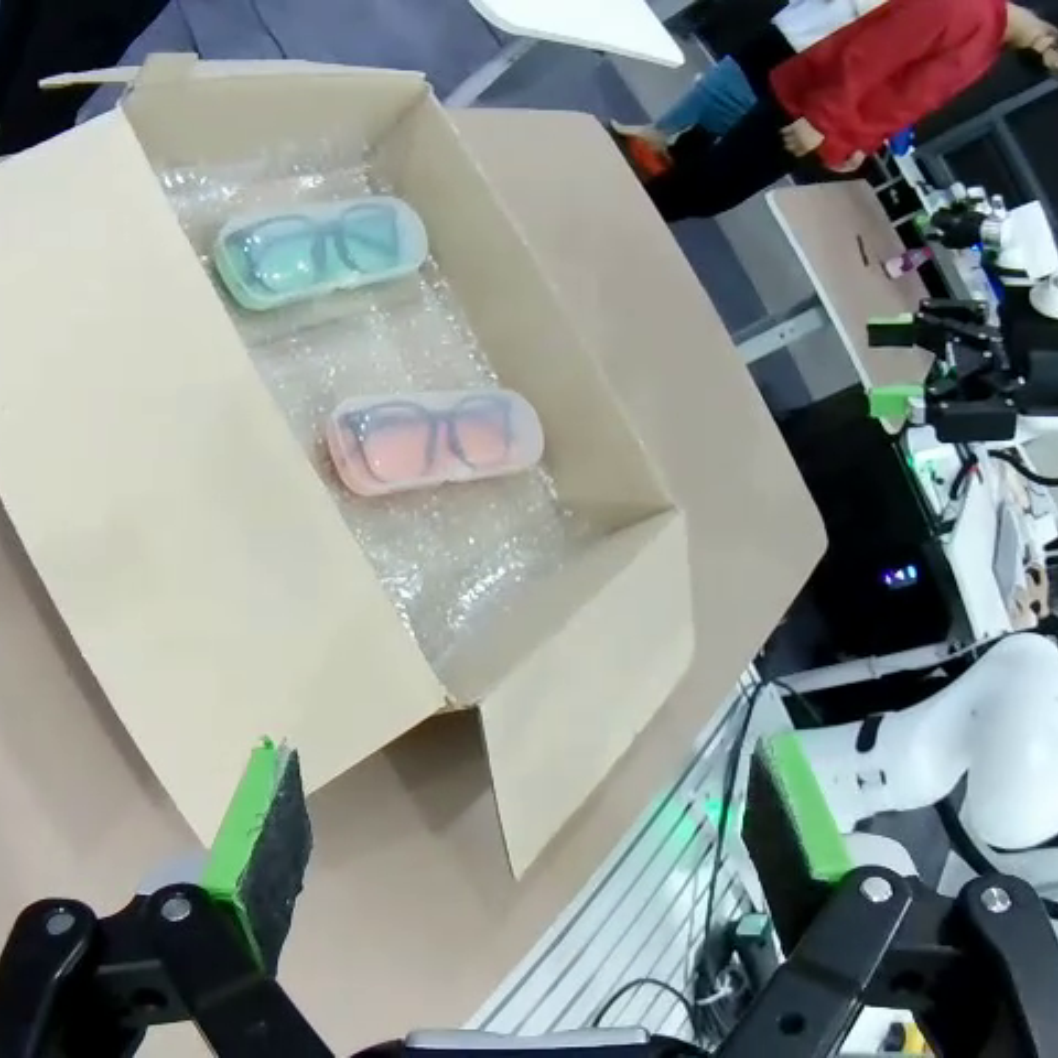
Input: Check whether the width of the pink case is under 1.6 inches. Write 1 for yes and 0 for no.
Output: 0
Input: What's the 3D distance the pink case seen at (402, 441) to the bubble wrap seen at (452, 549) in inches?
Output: 3.1
